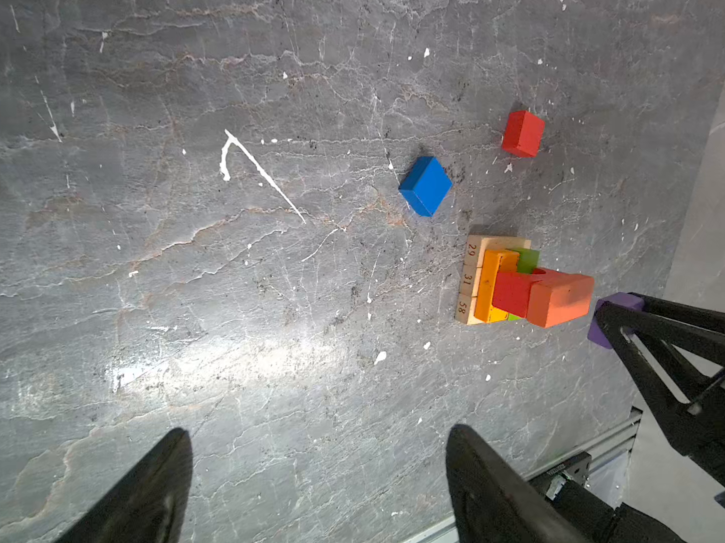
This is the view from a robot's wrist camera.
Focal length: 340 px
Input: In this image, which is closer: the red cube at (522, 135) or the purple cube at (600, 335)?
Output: the purple cube
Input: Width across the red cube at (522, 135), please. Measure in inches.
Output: 1.3 inches
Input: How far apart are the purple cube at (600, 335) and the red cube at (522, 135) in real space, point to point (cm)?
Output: 15.7 centimetres
